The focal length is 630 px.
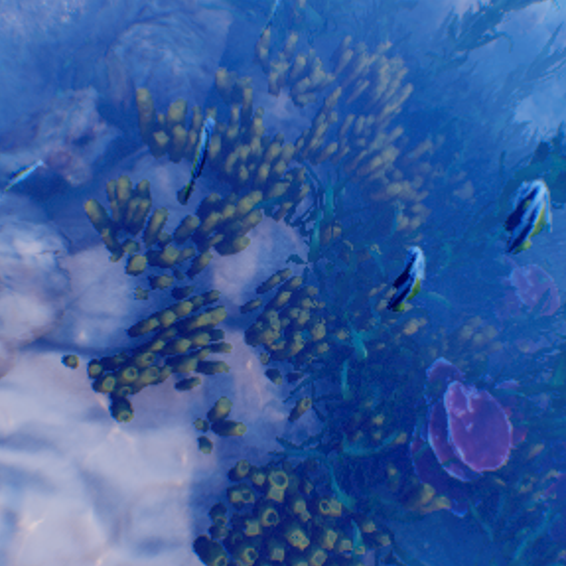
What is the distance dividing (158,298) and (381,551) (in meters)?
3.70

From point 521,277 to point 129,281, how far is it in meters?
5.83

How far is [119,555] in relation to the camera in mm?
5979

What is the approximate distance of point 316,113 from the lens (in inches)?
344

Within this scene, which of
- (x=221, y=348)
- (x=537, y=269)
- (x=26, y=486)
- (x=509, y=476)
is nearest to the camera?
(x=26, y=486)

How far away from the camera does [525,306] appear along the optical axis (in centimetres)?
910

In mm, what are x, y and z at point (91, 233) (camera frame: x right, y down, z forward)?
(-2056, -531, 7032)

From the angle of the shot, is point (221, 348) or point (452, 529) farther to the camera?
point (452, 529)

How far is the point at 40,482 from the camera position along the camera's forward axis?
5.78 metres

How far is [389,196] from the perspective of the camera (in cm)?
852

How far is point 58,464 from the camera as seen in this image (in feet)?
19.3

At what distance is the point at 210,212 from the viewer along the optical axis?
678 centimetres

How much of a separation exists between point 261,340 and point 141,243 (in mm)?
1653

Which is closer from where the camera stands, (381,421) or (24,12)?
(381,421)

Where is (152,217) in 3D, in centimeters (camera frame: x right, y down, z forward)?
(-133, -67, 668)

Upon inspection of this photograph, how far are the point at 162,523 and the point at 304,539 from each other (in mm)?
1407

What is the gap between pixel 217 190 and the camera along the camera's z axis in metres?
7.66

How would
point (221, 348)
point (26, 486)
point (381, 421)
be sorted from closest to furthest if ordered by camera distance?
point (26, 486) → point (221, 348) → point (381, 421)

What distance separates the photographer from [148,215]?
7.10m

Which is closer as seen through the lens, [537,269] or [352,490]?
[352,490]

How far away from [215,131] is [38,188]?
222 cm

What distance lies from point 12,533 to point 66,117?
15.6ft

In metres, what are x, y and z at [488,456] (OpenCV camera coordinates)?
(2.30, 1.93, 6.85)
